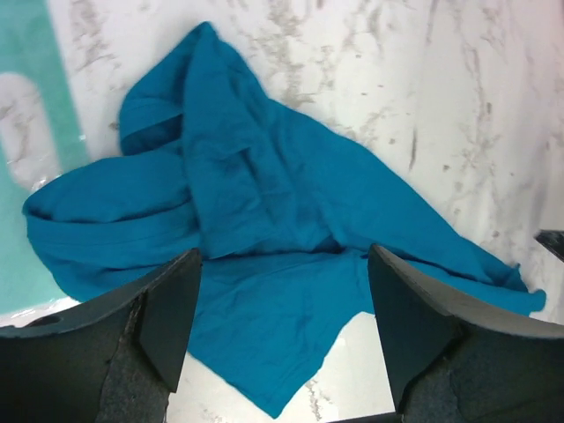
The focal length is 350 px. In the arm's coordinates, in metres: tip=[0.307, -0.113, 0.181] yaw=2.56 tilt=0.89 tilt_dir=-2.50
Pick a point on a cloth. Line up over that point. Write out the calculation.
Cloth: pixel (226, 172)
Going straight down, the gripper lands at: (216, 225)
Offset right in the image ≈ 0.008 m
Offset up in the image ≈ 0.044 m
Image right, in the arm's axes = (cos(yaw), sin(yaw)) = (cos(2.56), sin(2.56)) = (-0.836, 0.549)
Image up, in the arm's axes = (-sin(yaw), cos(yaw)) = (-0.549, -0.836)
Move = offset right × image right + offset up × image up = 0.008 × (-0.836, 0.549) + 0.044 × (-0.549, -0.836) = (-0.031, -0.032) m
New position = tip + move = (0.307, -0.113) + (-0.031, -0.032) = (0.276, -0.145) m
Distance to move = √((-0.031)² + (-0.032)²) = 0.045 m
Already lined up (within 0.02 m)? 0.045 ≥ 0.02, so no
